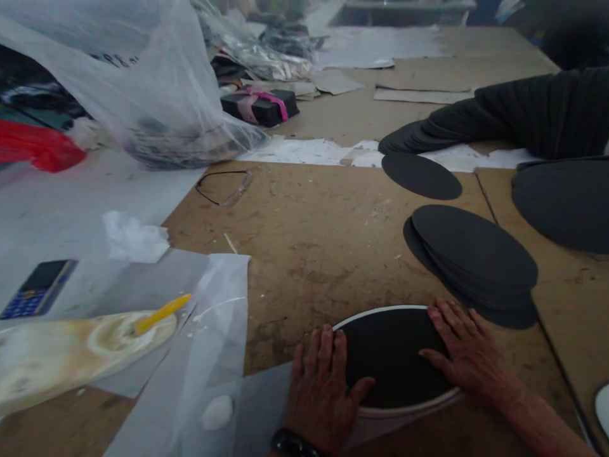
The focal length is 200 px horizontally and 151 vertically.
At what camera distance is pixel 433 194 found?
15.97 inches

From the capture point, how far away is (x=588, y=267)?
247mm

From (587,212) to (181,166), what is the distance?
0.95 m

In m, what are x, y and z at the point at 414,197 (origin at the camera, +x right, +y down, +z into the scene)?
(0.254, -0.097, 0.414)

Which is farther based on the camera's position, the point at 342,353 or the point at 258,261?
the point at 258,261

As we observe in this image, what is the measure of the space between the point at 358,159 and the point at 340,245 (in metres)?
0.34

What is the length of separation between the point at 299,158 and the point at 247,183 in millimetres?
173

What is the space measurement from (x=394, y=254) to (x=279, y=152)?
1.643ft

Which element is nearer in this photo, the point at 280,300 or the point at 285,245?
the point at 280,300

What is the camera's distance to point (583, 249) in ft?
0.85

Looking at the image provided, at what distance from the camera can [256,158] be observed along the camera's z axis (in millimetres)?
606

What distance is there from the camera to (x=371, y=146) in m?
0.54

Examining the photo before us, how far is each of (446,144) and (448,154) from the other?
0.157ft

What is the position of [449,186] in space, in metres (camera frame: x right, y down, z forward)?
(0.347, -0.136, 0.408)

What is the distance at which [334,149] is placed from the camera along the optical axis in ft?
1.88

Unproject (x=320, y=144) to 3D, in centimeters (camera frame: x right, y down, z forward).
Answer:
(5.1, -33.4, 59.3)

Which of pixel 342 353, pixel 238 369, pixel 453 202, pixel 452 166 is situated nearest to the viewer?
pixel 342 353

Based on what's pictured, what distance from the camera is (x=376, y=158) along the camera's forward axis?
51.2cm

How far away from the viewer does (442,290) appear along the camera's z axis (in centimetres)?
30.0

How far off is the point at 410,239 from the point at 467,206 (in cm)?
17.3

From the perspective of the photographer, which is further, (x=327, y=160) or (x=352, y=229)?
(x=327, y=160)

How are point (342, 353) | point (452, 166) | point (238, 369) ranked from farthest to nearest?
1. point (452, 166)
2. point (238, 369)
3. point (342, 353)

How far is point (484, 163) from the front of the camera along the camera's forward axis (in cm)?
42.2
